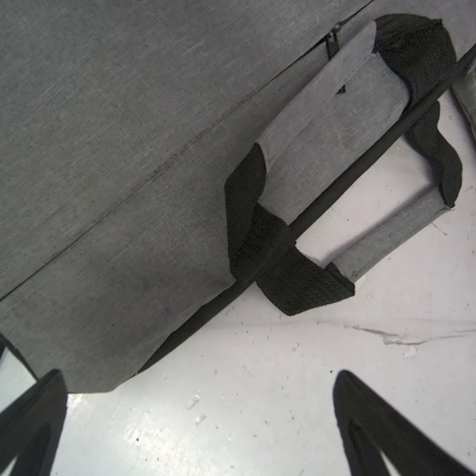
Query: You're trying to reach the grey fabric at 380,242. Move left or right?
Result: right
Query: Give the along-axis distance from the fingertip plane to the grey fabric at 380,242. [mm] Number only.
Result: 99
